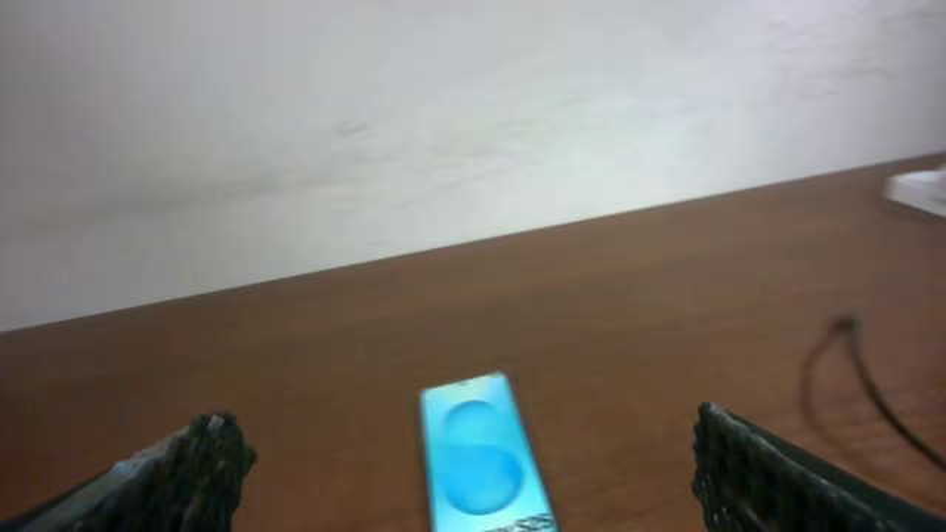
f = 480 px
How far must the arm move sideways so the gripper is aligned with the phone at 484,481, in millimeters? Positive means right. 7
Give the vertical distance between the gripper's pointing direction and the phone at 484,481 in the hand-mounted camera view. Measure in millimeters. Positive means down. 181
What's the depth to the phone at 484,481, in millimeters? 301
